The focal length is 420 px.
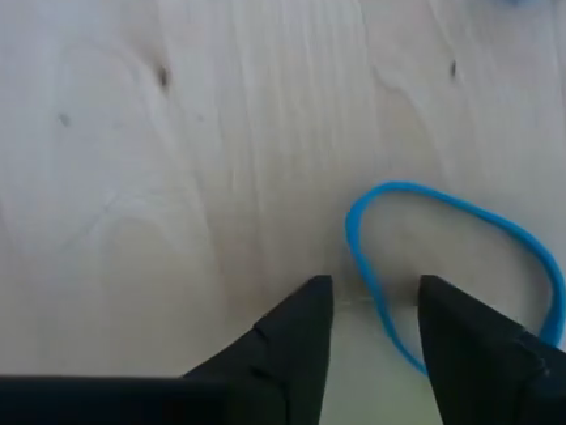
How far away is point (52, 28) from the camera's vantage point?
0.095 m

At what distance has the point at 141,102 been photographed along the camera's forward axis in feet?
0.315

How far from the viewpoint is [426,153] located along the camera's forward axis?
0.310 ft

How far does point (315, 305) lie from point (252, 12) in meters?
0.063

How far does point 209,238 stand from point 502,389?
0.219 feet

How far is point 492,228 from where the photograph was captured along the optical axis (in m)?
0.096

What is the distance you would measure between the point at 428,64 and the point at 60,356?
0.356ft

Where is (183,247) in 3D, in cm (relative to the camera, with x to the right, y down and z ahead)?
(-2.2, 0.8, 10.0)

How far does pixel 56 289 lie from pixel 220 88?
5.9cm

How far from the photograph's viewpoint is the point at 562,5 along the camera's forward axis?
0.291ft

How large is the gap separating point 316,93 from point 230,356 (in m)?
0.058

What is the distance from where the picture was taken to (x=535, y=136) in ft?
0.305

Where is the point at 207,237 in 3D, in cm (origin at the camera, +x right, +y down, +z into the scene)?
(-1.7, 0.6, 9.9)

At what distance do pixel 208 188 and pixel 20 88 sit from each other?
4.4cm

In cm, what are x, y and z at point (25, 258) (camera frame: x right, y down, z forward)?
(-5.8, 1.0, 10.2)

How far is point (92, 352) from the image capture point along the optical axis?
105 mm

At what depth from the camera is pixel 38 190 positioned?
0.100 meters

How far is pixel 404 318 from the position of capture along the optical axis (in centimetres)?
10.0
